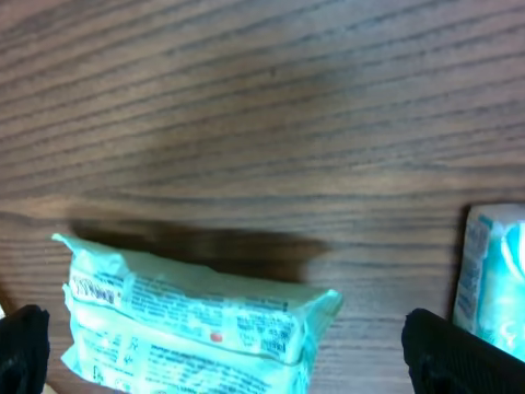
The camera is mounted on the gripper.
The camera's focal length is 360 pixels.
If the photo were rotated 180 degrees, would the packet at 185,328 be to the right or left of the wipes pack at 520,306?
right

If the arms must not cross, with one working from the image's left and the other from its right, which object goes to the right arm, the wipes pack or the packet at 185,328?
the wipes pack

